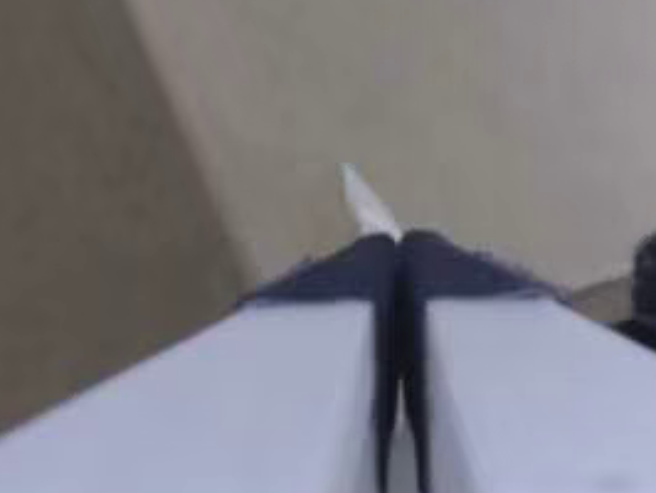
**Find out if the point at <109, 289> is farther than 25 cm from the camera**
Nope

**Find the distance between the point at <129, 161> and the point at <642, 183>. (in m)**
Approx. 0.117 m

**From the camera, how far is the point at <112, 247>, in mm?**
Approx. 196 mm

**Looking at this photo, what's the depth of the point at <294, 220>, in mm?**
Approx. 192 mm

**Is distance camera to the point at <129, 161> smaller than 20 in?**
Yep

